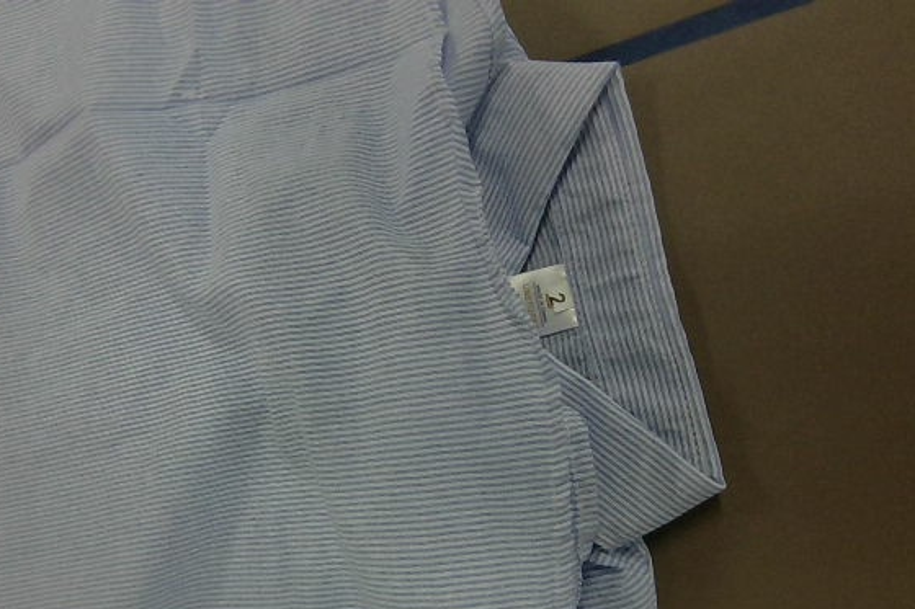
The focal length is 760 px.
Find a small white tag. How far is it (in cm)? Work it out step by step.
Position in the image: (544, 293)
Opposite edges: (536, 269), (553, 332)
Apparent size = √((553 − 536)² + (332 − 269)²) = 65 px
Real size ≈ 2.6 cm
Depth = focal length × real size / apparent size = 760 × 2.6 / 65 = 30.4 cm
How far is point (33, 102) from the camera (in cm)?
37.7
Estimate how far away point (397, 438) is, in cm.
28.0
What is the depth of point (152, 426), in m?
0.341
